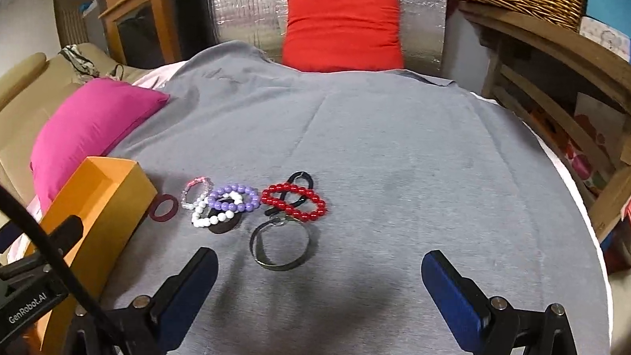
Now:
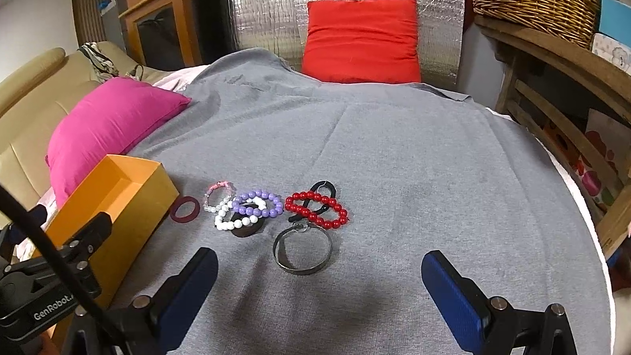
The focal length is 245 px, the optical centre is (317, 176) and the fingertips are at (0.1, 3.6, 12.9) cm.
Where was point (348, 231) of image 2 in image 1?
[327, 223]
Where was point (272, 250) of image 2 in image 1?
[249, 245]
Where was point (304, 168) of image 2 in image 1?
[281, 159]
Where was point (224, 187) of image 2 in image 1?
[202, 183]
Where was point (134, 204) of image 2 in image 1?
[112, 204]
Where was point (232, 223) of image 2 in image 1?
[208, 219]
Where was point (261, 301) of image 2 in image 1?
[239, 299]
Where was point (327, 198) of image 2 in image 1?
[304, 189]
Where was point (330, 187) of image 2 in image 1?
[307, 178]
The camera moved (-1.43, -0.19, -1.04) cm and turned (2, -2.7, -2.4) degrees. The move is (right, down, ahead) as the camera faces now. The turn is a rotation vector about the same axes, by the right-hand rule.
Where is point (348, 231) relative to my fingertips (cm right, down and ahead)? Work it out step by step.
Match in image 1: (327, 223)
Lens distortion: too large to triangulate
Estimated depth ≈ 26.6 cm
Right of the camera ≈ 3.5 cm
Down from the camera ≈ 6.1 cm
Offset = (right, down, depth) - fingertips = (3.5, 6.1, 26.6) - (0.1, 3.6, 12.9) = (3.4, 2.5, 13.7) cm
Would the fingertips close on that exact spot? no
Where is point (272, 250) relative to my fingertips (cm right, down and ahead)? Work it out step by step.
Match in image 1: (249, 245)
Lens distortion: too large to triangulate
Estimated depth ≈ 25.4 cm
Right of the camera ≈ -4.8 cm
Down from the camera ≈ 7.9 cm
Offset = (right, down, depth) - fingertips = (-4.8, 7.9, 25.4) - (0.1, 3.6, 12.9) = (-4.9, 4.3, 12.5) cm
Would the fingertips close on that exact spot? no
